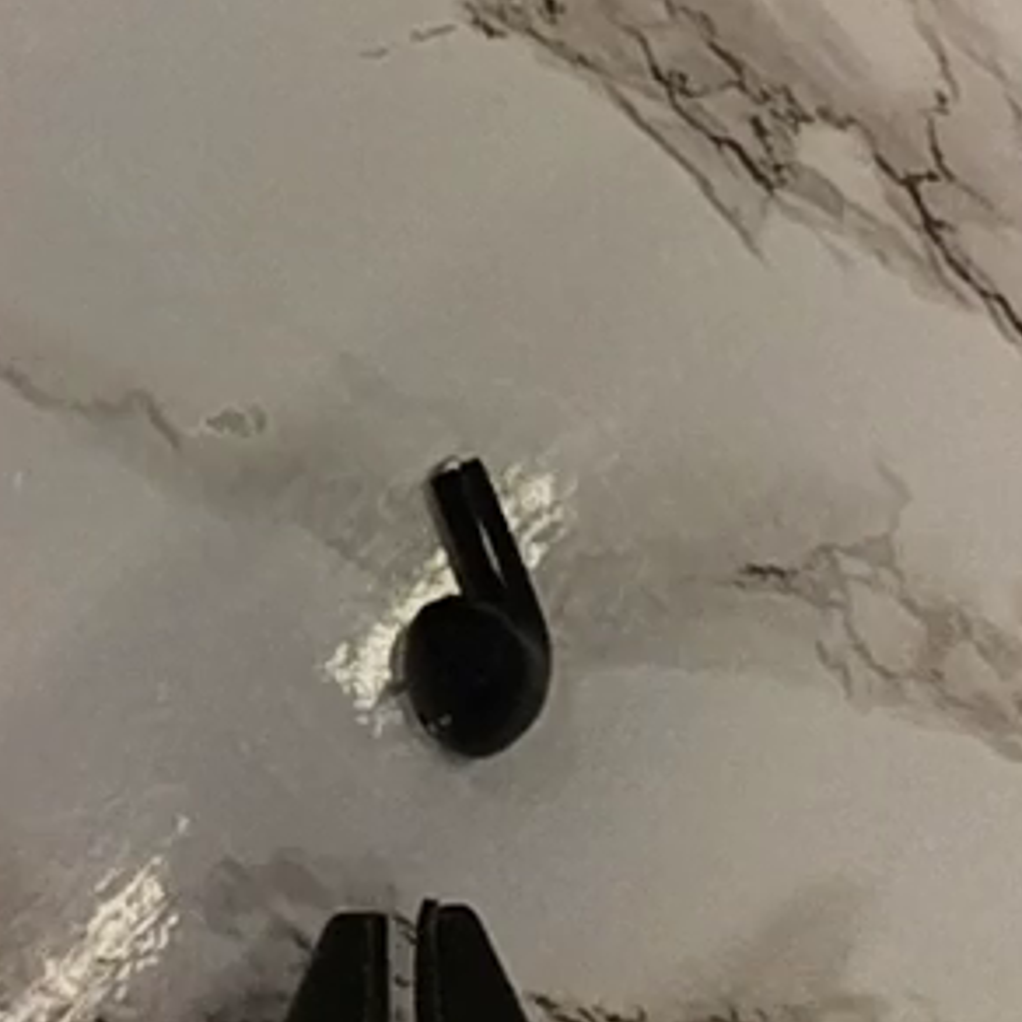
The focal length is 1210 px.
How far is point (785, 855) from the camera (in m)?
0.12
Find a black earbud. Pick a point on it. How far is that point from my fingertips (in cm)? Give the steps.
Where the fingertips would meet: pixel (407, 963), depth ≈ 9.4 cm
Black earbud: pixel (474, 656), depth ≈ 12.0 cm
Ahead = object depth − fingertip depth = 12.0 − 9.4 = 2.6 cm
Right of the fingertips ≈ 0.7 cm
Down from the fingertips ≈ -2.1 cm
Distance = √(ahead² + right² + down²) = √(2.6² + 0.7² + (-2.1)²) = 3.4 cm
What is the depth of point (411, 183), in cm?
14.3
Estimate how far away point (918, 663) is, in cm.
13.0
